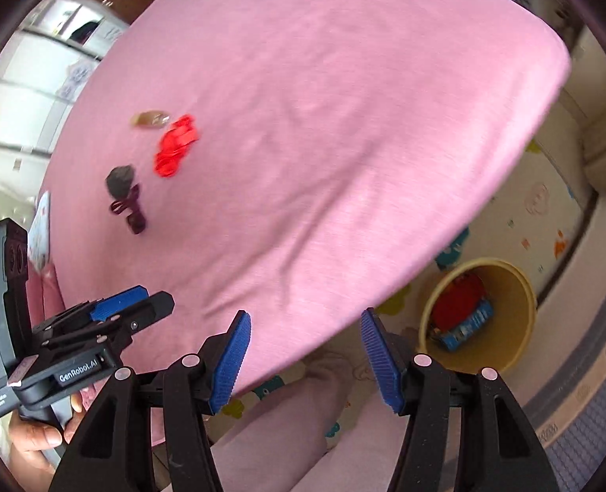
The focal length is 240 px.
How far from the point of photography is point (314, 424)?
38.8cm

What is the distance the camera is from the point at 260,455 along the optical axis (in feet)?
0.953

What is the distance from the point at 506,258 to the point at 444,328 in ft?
0.993

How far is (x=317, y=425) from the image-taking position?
0.390 meters

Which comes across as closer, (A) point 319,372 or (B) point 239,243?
(B) point 239,243

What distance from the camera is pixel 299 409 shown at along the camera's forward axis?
0.424 meters

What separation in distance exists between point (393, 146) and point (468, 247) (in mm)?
564

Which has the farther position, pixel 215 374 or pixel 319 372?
pixel 319 372

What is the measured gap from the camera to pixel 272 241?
0.247m

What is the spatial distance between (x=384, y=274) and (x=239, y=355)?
169 millimetres

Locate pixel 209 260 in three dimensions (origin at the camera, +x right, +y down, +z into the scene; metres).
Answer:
(-0.113, 0.017, 0.279)

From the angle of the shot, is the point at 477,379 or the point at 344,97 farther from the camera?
the point at 344,97

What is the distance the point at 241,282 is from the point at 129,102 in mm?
592

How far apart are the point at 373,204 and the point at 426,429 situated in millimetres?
192

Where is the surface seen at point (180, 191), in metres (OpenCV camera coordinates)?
(-0.174, -0.079, 0.311)

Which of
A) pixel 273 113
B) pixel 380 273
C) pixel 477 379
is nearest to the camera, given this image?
pixel 477 379

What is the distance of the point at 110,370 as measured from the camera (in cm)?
8.1

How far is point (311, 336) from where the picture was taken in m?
0.243

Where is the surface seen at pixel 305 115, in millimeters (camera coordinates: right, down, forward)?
(3, -147, 246)

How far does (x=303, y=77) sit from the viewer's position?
0.821 ft

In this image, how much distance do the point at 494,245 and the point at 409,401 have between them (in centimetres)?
73.8

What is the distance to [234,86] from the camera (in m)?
0.291

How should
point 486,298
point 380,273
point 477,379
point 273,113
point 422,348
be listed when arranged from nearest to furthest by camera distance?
point 477,379, point 380,273, point 273,113, point 422,348, point 486,298
